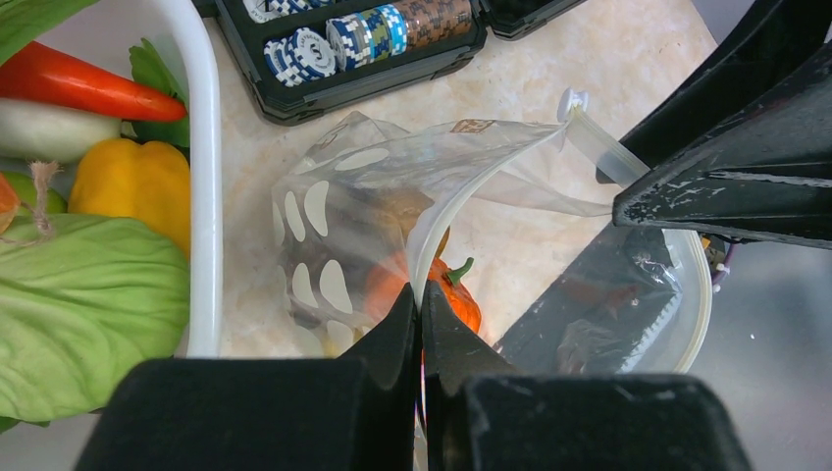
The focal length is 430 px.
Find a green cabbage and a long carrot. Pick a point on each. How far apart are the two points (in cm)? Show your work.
Green cabbage: pixel (93, 285), depth ~ 18.2 cm
Long carrot: pixel (47, 78), depth ~ 22.9 cm
Offset across the image ~ 12.4 cm
Depth offset = 22.9 - 18.2 = 4.7 cm
Straight-line distance = sqrt(offset across the image**2 + depth offset**2) = sqrt(12.4**2 + 4.7**2) = 13.3 cm
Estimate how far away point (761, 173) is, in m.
0.143
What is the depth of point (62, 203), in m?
0.255
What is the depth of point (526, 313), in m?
0.422
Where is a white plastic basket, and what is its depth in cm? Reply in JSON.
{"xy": [99, 33], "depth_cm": 24.2}
